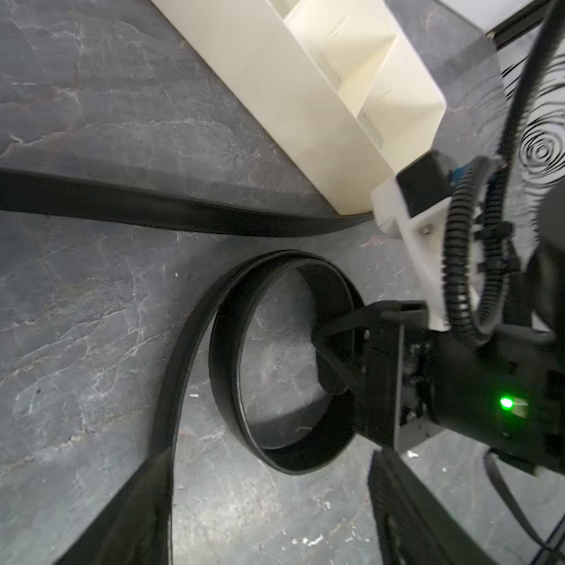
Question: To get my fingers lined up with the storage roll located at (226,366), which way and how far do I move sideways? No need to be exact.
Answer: Left by 3 cm.

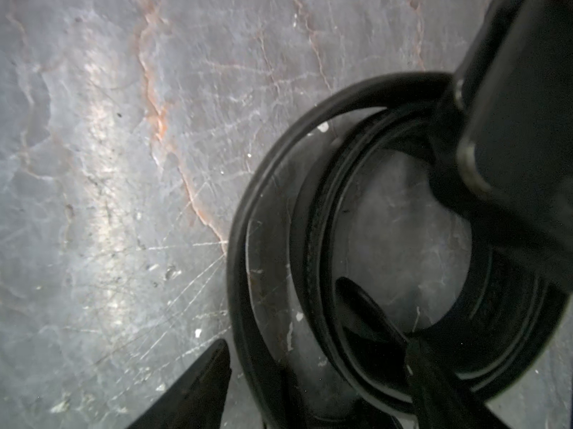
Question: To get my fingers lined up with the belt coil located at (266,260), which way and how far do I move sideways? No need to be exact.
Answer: Left by 3 cm.

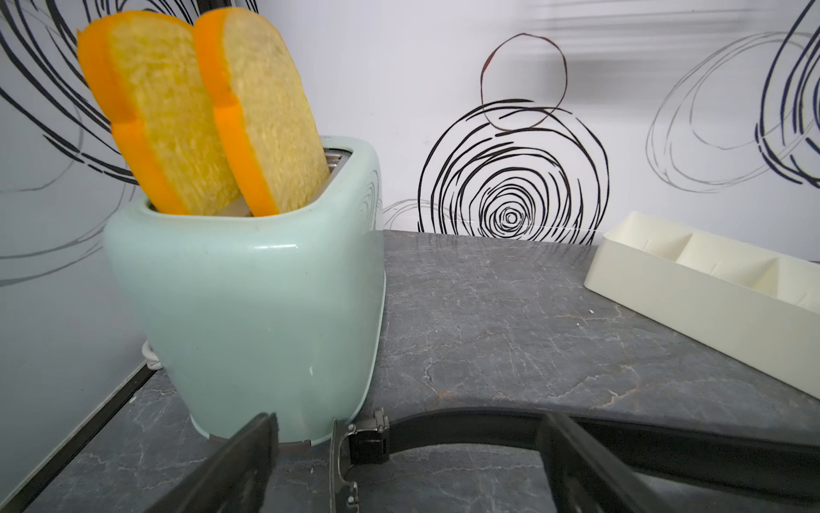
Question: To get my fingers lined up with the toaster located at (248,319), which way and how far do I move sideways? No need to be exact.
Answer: Left by 8 cm.

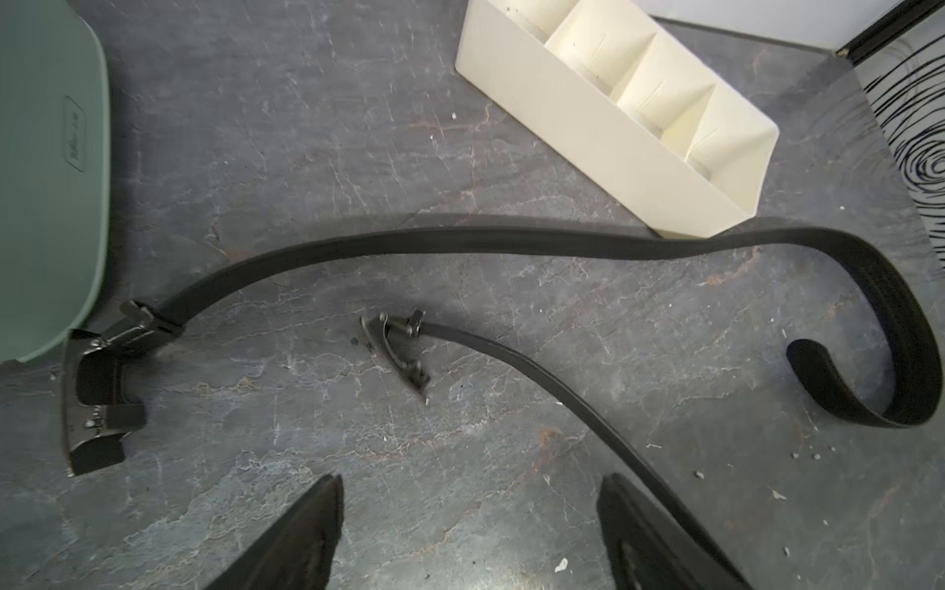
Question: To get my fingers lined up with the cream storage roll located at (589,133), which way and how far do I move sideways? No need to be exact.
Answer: Right by 11 cm.

